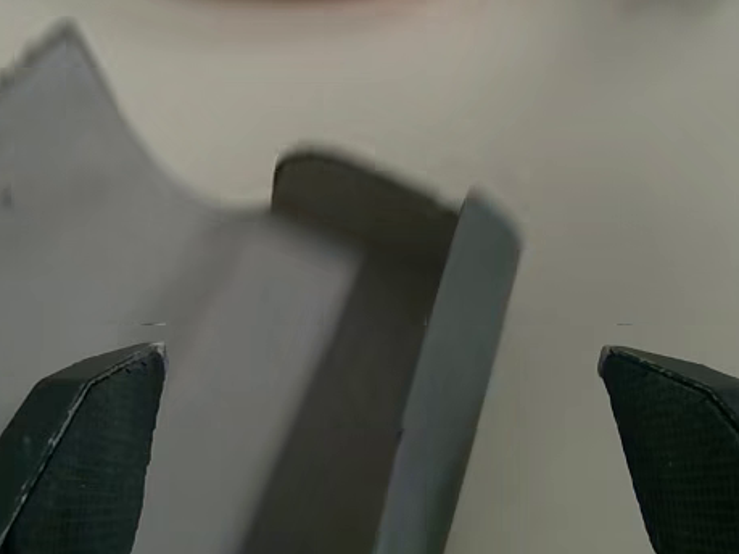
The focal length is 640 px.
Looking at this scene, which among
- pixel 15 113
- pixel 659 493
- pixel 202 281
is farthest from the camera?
pixel 202 281

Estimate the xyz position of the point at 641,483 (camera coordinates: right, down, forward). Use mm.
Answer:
(38, 29, 90)

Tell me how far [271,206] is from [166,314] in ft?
0.12

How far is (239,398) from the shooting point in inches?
4.93

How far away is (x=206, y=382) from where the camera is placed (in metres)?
0.13

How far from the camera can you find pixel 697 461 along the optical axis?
3.04 inches

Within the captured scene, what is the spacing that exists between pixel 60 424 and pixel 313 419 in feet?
0.22

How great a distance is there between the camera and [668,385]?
84 millimetres

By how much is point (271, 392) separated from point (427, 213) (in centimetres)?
5.1

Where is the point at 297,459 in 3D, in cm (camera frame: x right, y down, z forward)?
(-1.4, 3.6, 12.1)

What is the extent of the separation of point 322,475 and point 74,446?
0.06 m

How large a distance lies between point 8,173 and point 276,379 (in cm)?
6.5

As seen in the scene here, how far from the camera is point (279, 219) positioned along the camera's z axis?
0.15 metres

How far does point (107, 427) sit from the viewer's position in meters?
0.07

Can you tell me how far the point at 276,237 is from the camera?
0.487 feet

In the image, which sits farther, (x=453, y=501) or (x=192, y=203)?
(x=192, y=203)

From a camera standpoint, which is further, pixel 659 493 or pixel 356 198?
pixel 356 198

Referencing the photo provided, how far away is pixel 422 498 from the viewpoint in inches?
3.76

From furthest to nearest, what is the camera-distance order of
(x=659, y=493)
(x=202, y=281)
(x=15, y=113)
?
1. (x=202, y=281)
2. (x=15, y=113)
3. (x=659, y=493)

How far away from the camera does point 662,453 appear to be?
8.5cm

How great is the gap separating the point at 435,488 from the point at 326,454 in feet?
0.10

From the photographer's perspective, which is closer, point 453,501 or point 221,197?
point 453,501

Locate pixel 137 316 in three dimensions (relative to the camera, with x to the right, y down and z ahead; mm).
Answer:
(-49, 8, 131)
